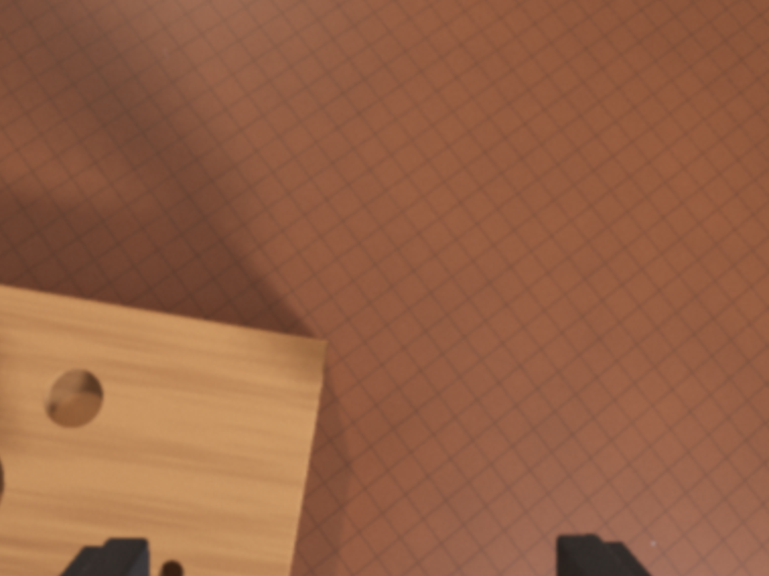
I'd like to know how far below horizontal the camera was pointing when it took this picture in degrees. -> 79
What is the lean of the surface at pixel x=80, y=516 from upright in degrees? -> 90
